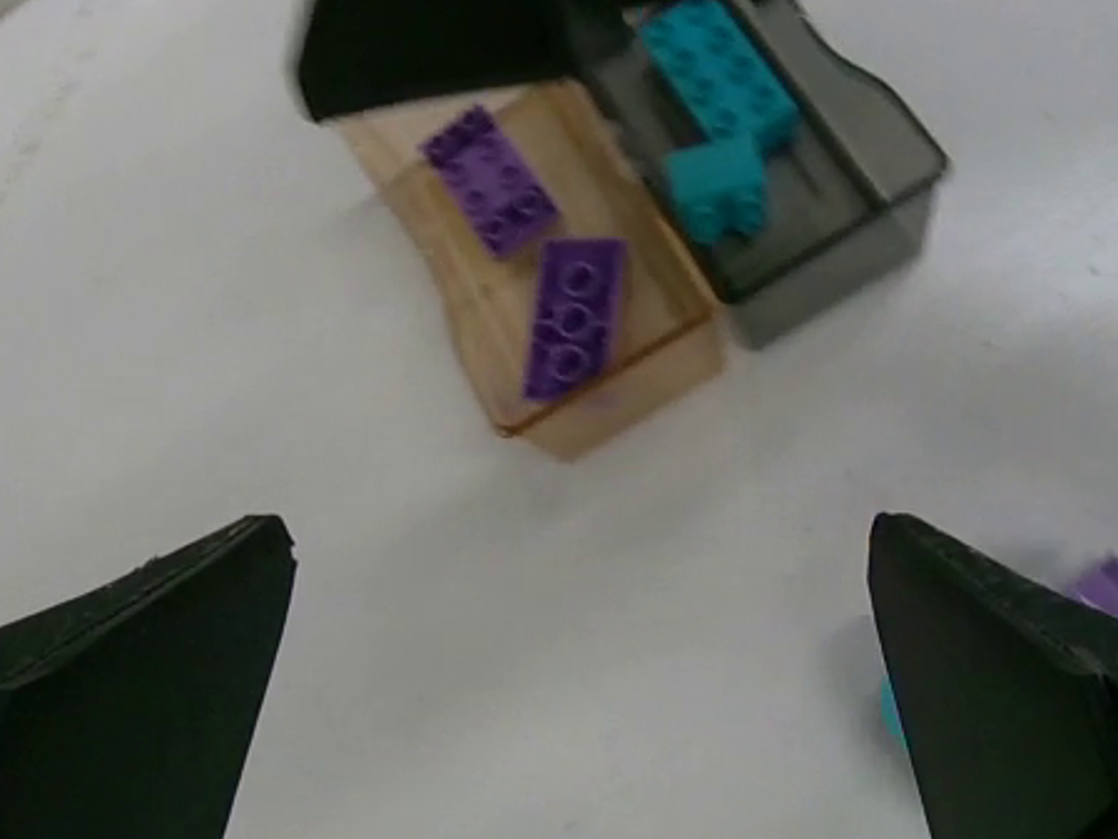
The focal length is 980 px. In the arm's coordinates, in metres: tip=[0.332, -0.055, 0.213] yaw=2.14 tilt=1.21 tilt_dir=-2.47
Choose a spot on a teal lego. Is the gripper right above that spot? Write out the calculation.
Teal lego: at (720, 78)
Going straight down, the gripper lands at: (747, 645)
Offset right in the image ~ 0.006 m (measured parallel to the ground, though from here the point appears left of the landing spot)
Offset up in the image ~ 0.202 m
Image right, in the arm's axes = (cos(yaw), sin(yaw)) = (cos(2.14), sin(2.14)) = (-0.539, 0.842)
Image up, in the arm's axes = (-sin(yaw), cos(yaw)) = (-0.842, -0.539)
Move = offset right * image right + offset up * image up = 0.006 * (-0.539, 0.842) + 0.202 * (-0.842, -0.539) = (-0.173, -0.104) m
New position = tip + move = (0.332, -0.055) + (-0.173, -0.104) = (0.159, -0.159) m
Length of the move = sqrt((-0.173)**2 + (-0.104)**2) = 0.202 m
Lined up (within 0.02 m)? 0.202 >= 0.02, so no
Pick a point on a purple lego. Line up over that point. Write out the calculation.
Purple lego: at (506, 202)
Going straight down, the gripper lands at: (747, 645)
Offset right in the image ~ -0.078 m
Offset up in the image ~ 0.164 m
Image right, in the arm's axes = (cos(yaw), sin(yaw)) = (cos(2.14), sin(2.14)) = (-0.539, 0.842)
Image up, in the arm's axes = (-sin(yaw), cos(yaw)) = (-0.842, -0.539)
Move = offset right * image right + offset up * image up = -0.078 * (-0.539, 0.842) + 0.164 * (-0.842, -0.539) = (-0.096, -0.154) m
New position = tip + move = (0.332, -0.055) + (-0.096, -0.154) = (0.236, -0.209) m
Length of the move = sqrt((-0.096)**2 + (-0.154)**2) = 0.181 m
Lined up to begin with (within 0.02 m)? 0.181 >= 0.02, so no
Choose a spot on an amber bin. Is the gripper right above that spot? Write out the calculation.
Amber bin: at (666, 347)
Going straight down, the gripper lands at: (747, 645)
Offset right in the image ~ -0.012 m
Offset up in the image ~ 0.084 m
Image right, in the arm's axes = (cos(yaw), sin(yaw)) = (cos(2.14), sin(2.14)) = (-0.539, 0.842)
Image up, in the arm's axes = (-sin(yaw), cos(yaw)) = (-0.842, -0.539)
Move = offset right * image right + offset up * image up = -0.012 * (-0.539, 0.842) + 0.084 * (-0.842, -0.539) = (-0.064, -0.055) m
New position = tip + move = (0.332, -0.055) + (-0.064, -0.055) = (0.268, -0.110) m
Length of the move = sqrt((-0.064)**2 + (-0.055)**2) = 0.084 m
Lined up (within 0.02 m)? 0.084 >= 0.02, so no
